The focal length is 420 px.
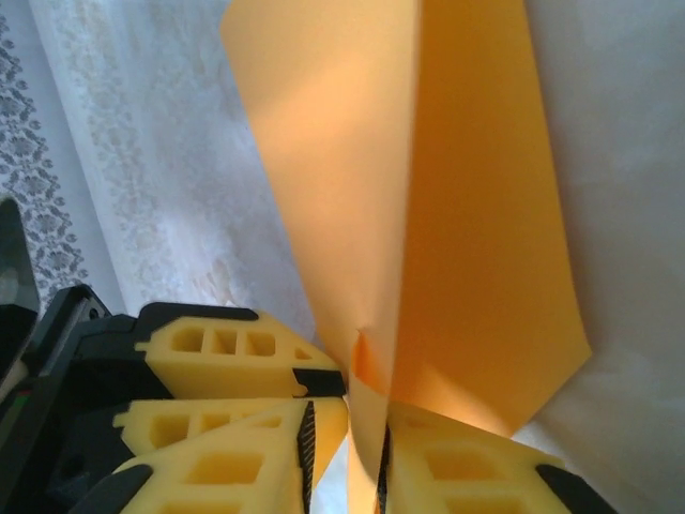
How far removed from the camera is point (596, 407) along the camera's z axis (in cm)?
7.5

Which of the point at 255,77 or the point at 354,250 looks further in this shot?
the point at 255,77

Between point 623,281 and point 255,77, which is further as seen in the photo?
point 255,77

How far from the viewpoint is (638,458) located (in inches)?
2.82

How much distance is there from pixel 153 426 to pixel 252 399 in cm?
2.7

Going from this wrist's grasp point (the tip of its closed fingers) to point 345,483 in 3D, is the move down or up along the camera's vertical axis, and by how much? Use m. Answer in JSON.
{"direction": "down", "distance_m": 0.057}

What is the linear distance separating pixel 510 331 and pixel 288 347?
78 mm

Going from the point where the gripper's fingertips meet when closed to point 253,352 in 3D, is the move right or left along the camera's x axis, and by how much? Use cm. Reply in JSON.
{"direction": "left", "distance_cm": 3.1}

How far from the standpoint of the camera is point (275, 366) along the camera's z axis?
0.13 m

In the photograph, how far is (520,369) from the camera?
8.3cm

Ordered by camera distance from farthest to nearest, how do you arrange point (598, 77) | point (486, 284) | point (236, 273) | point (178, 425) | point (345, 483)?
point (236, 273)
point (345, 483)
point (178, 425)
point (486, 284)
point (598, 77)

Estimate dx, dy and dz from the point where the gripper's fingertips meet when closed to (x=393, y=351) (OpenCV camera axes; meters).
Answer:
(0.012, -0.013, 0.012)

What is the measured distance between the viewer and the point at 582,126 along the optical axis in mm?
64

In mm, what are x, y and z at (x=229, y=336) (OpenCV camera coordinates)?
(-38, 25, 142)

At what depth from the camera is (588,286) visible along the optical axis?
70mm

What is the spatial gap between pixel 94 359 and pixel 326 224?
0.08m

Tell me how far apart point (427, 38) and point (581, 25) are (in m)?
0.03

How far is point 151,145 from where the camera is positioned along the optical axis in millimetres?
271

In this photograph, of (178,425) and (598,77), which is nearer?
(598,77)

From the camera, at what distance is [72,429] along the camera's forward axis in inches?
4.49

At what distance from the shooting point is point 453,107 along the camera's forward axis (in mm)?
78

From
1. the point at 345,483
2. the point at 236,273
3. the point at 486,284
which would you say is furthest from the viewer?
the point at 236,273

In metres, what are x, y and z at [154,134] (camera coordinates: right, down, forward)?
(-0.117, -0.079, 0.259)

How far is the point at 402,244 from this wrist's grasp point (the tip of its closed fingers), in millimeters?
42

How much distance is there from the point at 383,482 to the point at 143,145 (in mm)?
283

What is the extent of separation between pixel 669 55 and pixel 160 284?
392mm

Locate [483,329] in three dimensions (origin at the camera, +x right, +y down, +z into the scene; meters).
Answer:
(0.029, 0.014, 0.086)
